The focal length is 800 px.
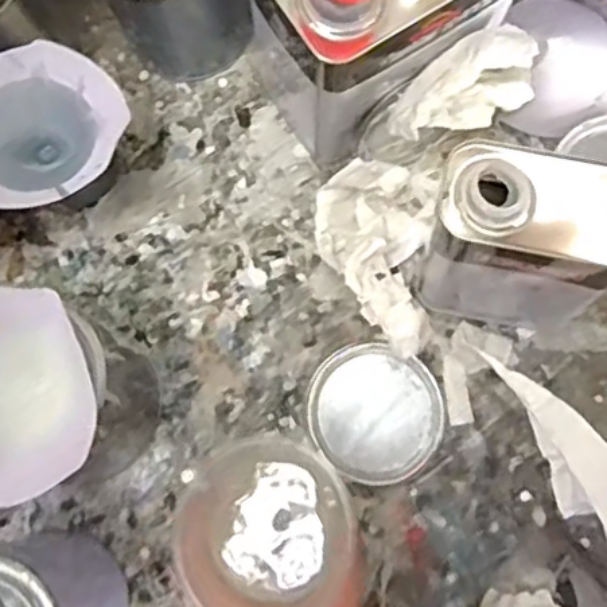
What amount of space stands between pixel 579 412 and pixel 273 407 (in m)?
0.22

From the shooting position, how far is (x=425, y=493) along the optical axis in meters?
0.58

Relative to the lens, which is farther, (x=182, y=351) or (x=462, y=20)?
(x=182, y=351)

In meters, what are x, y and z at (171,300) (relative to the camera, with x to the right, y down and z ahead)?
(-0.097, -0.006, 0.611)

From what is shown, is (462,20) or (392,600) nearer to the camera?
(462,20)

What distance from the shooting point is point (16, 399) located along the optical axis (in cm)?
45.2

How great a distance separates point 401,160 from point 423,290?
100mm

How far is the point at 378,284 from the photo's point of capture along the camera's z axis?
0.58 metres

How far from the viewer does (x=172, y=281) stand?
61.4 cm

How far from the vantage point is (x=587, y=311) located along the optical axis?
1.958 ft

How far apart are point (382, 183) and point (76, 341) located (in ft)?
0.85

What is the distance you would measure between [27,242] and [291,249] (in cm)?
20.2

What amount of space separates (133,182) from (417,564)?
1.135ft

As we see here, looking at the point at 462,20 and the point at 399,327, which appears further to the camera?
the point at 399,327

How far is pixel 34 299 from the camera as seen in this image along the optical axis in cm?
46.3

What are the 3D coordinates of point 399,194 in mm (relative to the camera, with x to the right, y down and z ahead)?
(74, -85, 605)

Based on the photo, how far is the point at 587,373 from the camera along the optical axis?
1.942 ft

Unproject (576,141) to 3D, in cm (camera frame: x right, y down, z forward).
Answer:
(21.3, -12.7, 60.4)

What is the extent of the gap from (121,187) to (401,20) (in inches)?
10.57

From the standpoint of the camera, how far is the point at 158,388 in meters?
0.60

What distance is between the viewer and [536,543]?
0.77 m
